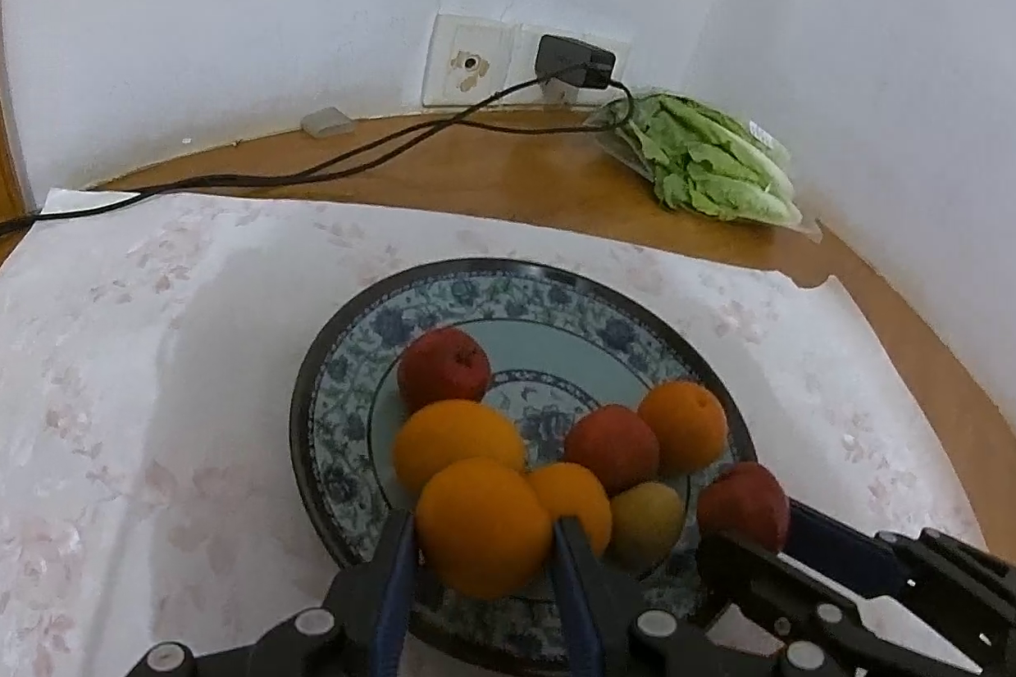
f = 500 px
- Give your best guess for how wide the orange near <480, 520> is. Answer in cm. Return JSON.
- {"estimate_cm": 3.0}
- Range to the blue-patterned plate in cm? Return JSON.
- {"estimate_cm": 21.8}
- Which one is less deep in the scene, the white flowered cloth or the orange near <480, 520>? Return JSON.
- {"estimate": "orange"}
